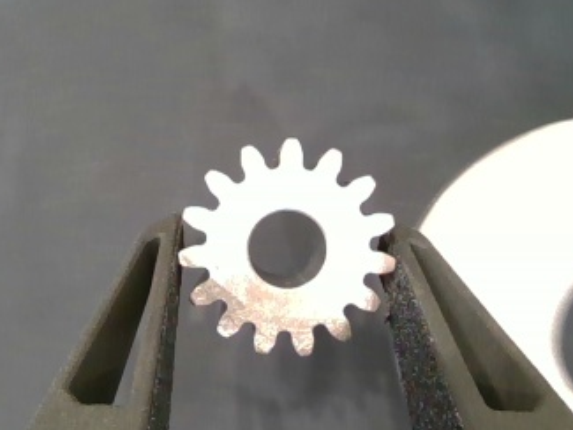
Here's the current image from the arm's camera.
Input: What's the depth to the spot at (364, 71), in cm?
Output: 20 cm
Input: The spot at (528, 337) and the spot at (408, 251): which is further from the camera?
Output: The spot at (528, 337)
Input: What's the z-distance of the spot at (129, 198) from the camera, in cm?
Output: 19 cm
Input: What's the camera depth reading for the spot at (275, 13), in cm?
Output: 20 cm
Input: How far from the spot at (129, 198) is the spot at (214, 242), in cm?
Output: 9 cm
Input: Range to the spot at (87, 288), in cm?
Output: 19 cm
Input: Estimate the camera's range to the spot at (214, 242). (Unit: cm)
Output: 11 cm
